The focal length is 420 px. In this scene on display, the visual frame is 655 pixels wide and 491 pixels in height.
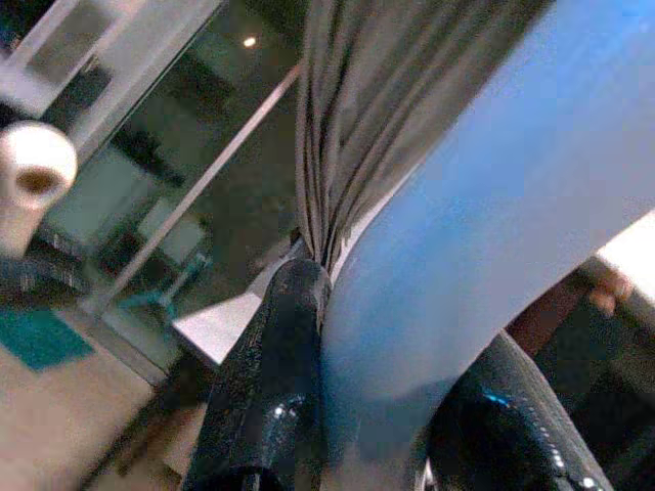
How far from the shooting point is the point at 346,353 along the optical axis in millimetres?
62

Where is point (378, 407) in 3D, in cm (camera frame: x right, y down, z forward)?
(0.8, 2.5, 6.2)

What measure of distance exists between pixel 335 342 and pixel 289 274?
0.021 meters

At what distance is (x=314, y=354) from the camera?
6.2 centimetres

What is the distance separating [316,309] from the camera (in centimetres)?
7.0

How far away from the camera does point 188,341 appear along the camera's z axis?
0.711m

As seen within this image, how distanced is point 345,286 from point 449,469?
3.0cm

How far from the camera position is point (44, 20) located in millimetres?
939

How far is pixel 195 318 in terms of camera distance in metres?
0.801

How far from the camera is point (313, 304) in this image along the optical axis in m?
0.070

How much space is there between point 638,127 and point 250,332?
0.205ft

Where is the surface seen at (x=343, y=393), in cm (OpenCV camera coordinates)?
(0.3, 2.3, 6.3)

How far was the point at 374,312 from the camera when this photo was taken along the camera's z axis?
0.190ft

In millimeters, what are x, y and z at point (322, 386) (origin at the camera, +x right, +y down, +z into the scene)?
(-1, 23, 65)

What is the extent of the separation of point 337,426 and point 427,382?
17 millimetres

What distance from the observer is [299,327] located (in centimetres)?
6.5

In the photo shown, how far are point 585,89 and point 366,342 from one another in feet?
0.150

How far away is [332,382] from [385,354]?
0.035 feet
